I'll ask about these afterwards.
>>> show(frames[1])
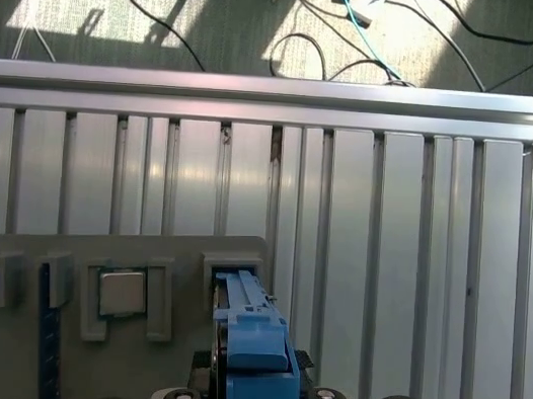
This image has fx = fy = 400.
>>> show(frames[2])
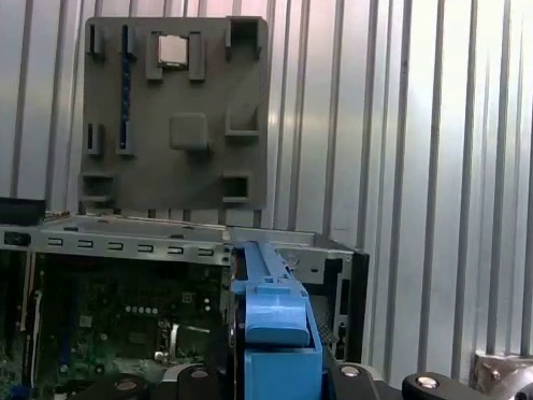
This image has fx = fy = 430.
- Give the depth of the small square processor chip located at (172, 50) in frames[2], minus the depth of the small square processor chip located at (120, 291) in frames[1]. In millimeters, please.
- 185mm
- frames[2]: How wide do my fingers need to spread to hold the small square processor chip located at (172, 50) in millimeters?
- approximately 32mm
